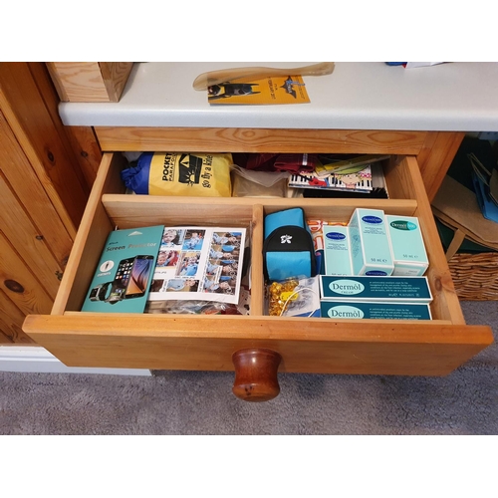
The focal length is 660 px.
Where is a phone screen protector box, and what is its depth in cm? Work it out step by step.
Pixel: (124, 271)
Edges: (103, 311), (150, 226)
Span in the image = √((150 - 103)² + (311 - 226)²) = 97 px
Actual span ≈ 14.6 cm
Depth = focal length × actual span / span in the image = 660 × 14.6 / 97 = 99.3 cm
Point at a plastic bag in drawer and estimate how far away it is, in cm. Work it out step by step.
Pixel: (180, 174)
Edges: (122, 174), (229, 174)
Span in the image = 229 - 122 = 107 px
Actual span ≈ 17.4 cm
Depth = focal length × actual span / span in the image = 660 × 17.4 / 107 = 107.3 cm
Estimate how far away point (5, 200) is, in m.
1.010
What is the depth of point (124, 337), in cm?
86.9
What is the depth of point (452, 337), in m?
0.855
